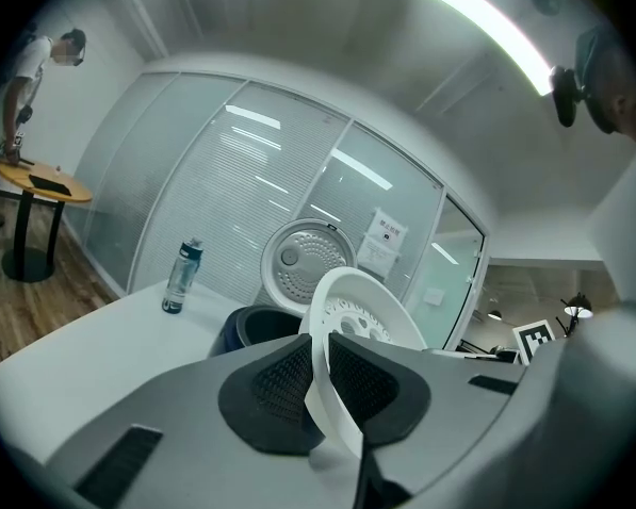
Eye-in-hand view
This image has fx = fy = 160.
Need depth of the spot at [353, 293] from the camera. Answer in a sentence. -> The estimated depth of the spot at [353, 293] from the camera is 18.1 cm.
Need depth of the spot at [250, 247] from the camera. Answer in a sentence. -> The estimated depth of the spot at [250, 247] from the camera is 106.8 cm.
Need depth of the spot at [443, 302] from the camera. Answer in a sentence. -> The estimated depth of the spot at [443, 302] from the camera is 148.7 cm.
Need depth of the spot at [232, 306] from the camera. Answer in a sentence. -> The estimated depth of the spot at [232, 306] from the camera is 70.9 cm.
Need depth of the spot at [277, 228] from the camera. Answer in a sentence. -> The estimated depth of the spot at [277, 228] from the camera is 109.3 cm.
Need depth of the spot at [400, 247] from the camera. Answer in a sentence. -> The estimated depth of the spot at [400, 247] from the camera is 122.1 cm.
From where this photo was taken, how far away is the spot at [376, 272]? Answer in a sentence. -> Looking through the camera, the spot at [376, 272] is about 119.5 cm away.
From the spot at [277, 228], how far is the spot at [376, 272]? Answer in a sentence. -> The distance of the spot at [277, 228] from the spot at [376, 272] is about 80.5 cm.
